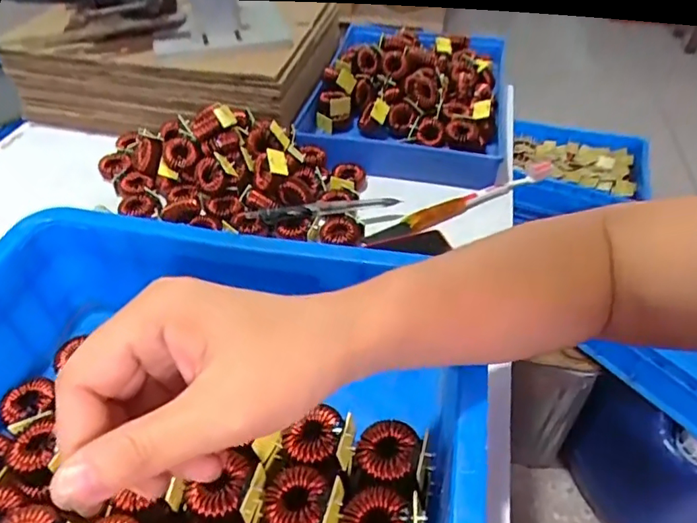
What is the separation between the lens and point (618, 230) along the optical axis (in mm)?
297

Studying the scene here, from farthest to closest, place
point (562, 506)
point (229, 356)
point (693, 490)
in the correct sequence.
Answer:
point (562, 506)
point (693, 490)
point (229, 356)

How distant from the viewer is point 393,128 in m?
0.621

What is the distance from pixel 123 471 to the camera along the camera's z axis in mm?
166

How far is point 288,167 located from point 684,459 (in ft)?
2.311

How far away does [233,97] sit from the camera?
547 millimetres

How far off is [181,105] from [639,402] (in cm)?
75.9

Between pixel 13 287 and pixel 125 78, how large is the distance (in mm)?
304

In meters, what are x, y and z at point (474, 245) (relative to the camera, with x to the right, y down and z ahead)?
(0.071, -0.009, 0.294)

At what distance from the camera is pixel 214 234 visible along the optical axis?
0.361 metres

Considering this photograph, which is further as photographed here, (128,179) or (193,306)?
(128,179)

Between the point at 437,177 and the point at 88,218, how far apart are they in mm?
336

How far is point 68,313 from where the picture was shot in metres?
0.405

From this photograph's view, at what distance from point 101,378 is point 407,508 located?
165 mm

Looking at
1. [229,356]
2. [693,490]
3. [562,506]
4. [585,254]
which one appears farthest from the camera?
[562,506]

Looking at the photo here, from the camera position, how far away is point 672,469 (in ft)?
2.545

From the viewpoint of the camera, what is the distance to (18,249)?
1.153 feet

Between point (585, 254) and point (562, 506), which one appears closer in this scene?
point (585, 254)

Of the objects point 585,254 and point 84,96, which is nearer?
point 585,254

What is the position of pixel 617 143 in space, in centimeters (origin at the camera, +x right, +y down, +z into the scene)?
(66.9, -29.3, 128.9)

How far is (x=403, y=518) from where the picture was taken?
25.7cm

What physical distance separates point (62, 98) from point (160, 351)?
522 mm

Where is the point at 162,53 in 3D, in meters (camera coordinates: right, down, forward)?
(-0.197, -0.220, 0.547)
